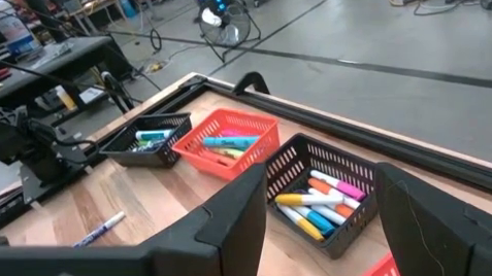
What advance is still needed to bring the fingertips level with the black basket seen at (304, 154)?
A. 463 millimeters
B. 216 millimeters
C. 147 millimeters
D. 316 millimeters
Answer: D
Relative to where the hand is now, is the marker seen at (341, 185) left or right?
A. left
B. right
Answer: B
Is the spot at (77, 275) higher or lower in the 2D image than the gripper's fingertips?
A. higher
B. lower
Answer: B
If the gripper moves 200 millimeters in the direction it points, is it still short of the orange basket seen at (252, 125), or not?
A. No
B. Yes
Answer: B
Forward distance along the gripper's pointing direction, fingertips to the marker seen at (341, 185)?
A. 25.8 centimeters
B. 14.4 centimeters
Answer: A
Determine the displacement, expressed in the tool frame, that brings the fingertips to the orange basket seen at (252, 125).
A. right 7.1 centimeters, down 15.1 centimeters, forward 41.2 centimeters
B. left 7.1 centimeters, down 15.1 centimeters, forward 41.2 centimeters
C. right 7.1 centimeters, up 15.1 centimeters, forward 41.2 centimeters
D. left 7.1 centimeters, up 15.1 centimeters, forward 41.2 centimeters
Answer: B
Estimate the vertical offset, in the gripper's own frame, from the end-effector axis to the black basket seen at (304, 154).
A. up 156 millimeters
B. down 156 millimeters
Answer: B
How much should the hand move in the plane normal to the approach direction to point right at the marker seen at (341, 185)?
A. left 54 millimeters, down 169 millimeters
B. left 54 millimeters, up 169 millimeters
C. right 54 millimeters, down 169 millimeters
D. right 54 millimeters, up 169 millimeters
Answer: C
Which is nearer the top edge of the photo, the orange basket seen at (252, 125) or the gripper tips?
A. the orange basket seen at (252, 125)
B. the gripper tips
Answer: A
